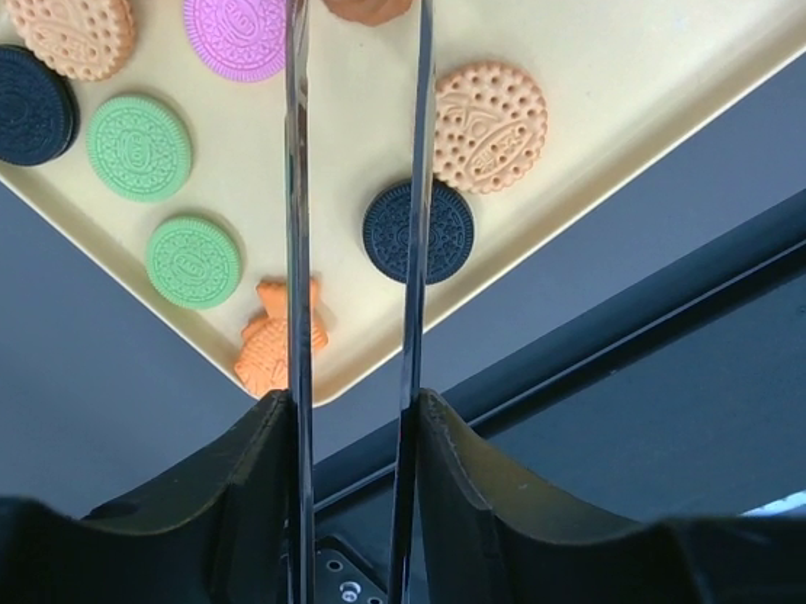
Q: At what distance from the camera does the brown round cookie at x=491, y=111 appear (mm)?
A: 211 mm
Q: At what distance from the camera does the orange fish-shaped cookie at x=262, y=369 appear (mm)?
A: 271 mm
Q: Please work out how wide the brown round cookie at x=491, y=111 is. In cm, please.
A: 4.1 cm
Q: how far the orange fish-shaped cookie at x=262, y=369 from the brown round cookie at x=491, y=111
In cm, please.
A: 15.0 cm
